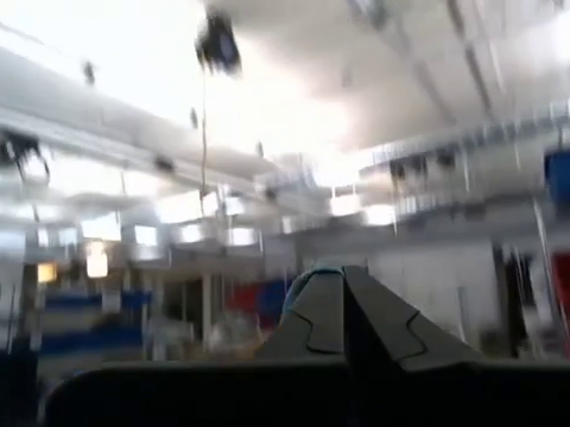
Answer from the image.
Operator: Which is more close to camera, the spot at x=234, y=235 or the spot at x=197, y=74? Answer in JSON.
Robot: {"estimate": "spot at x=197, y=74"}
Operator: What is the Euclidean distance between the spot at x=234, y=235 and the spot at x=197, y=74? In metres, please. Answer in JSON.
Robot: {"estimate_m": 2.74}
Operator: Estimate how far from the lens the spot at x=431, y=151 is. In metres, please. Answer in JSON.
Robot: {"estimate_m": 3.84}
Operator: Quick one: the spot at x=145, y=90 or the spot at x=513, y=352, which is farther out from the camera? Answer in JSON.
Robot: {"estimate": "spot at x=513, y=352"}
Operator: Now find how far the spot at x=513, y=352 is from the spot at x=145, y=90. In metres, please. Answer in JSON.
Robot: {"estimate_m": 4.20}
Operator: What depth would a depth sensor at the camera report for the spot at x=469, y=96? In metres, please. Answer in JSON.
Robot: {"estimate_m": 3.24}
